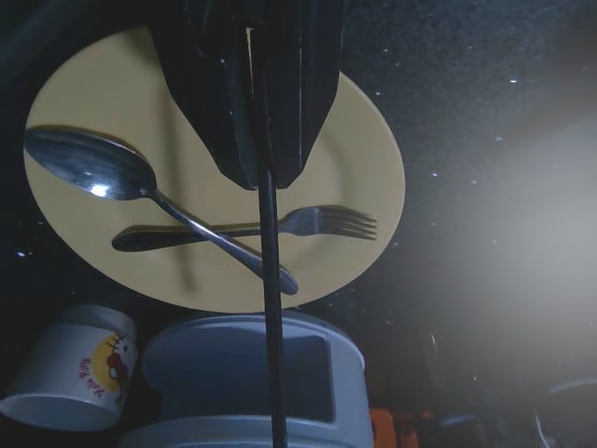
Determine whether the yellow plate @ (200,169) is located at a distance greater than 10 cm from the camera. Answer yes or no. yes
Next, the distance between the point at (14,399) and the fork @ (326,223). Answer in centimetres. about 27 cm
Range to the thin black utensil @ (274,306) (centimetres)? about 12 cm
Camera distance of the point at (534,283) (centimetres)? about 32 cm
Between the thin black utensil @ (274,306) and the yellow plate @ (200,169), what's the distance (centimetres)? about 13 cm
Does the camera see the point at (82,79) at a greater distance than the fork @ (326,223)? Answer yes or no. no
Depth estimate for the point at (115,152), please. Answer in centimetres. about 20 cm
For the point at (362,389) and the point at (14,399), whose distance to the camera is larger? the point at (362,389)
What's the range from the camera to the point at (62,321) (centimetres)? about 31 cm
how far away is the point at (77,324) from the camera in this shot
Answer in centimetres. about 30 cm
